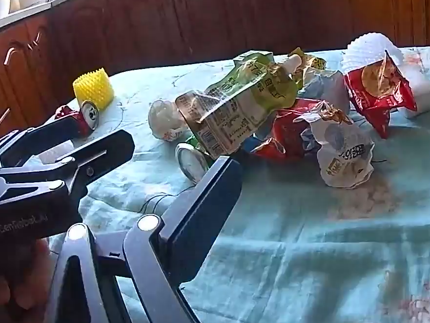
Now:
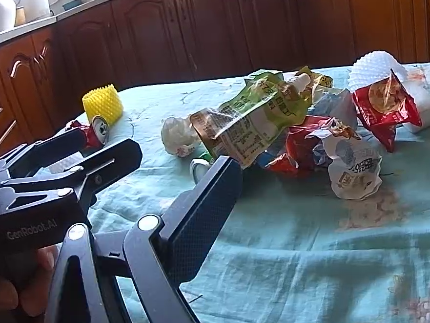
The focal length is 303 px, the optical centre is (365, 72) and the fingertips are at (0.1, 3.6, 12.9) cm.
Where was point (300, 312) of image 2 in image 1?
[284, 309]
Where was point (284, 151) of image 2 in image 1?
[271, 136]
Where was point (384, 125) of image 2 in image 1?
[378, 110]
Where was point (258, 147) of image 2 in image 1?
[246, 131]
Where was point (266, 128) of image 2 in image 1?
[254, 111]
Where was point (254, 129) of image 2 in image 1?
[241, 112]
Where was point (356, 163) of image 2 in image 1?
[347, 149]
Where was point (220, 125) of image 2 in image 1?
[206, 108]
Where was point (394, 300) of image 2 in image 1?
[384, 298]
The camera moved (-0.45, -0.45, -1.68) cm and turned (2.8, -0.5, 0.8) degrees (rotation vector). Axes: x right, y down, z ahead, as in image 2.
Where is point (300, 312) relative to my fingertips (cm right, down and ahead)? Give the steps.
Match in image 1: (284, 309)
Lens distortion: too large to triangulate
Estimated depth ~ 15.7 cm
Right of the camera ~ -4.6 cm
Down from the camera ~ 16.7 cm
From the fingertips = (right, down, depth) - fingertips = (-4.6, 16.7, 15.7) - (0.1, 3.6, 12.9) = (-4.7, 13.1, 2.8) cm
Is that point where the fingertips would close? no
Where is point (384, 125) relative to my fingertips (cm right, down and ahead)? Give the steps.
Match in image 1: (378, 110)
Lens distortion: small
With the camera's turn undone = (378, 110) rotated by (-2.8, 0.5, -0.8) degrees = (381, 125)
Shift in x = 381 - 384 = -3 px, too small to triangulate
Estimated depth ~ 32.2 cm
Right of the camera ~ 2.0 cm
Down from the camera ~ 5.8 cm
From the fingertips = (right, down, depth) - fingertips = (2.0, 5.8, 32.2) - (0.1, 3.6, 12.9) = (1.9, 2.2, 19.3) cm
Is that point where the fingertips would close? no
